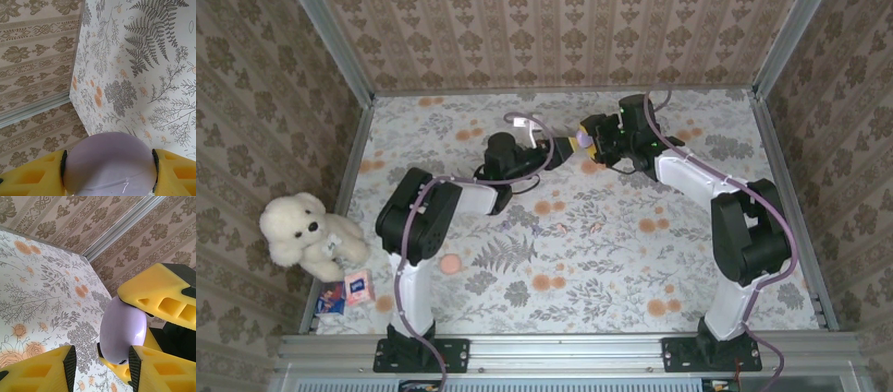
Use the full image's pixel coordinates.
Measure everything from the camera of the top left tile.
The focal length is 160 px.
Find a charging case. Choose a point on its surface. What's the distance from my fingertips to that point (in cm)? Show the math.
Where the fingertips would meet: pixel (109, 158), depth ~ 9.3 cm
Charging case: pixel (110, 171), depth ~ 7.5 cm
Ahead = object depth - fingertip depth = 7.5 - 9.3 = -1.8 cm
Right of the fingertips ~ 0.0 cm
Down from the fingertips ~ -0.1 cm
Total distance = sqrt(ahead**2 + right**2 + down**2) = sqrt((-1.8)**2 + 0.0**2 + (-0.1)**2) = 1.8 cm
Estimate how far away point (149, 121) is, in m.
0.300
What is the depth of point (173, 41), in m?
0.201
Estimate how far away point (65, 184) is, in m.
0.079
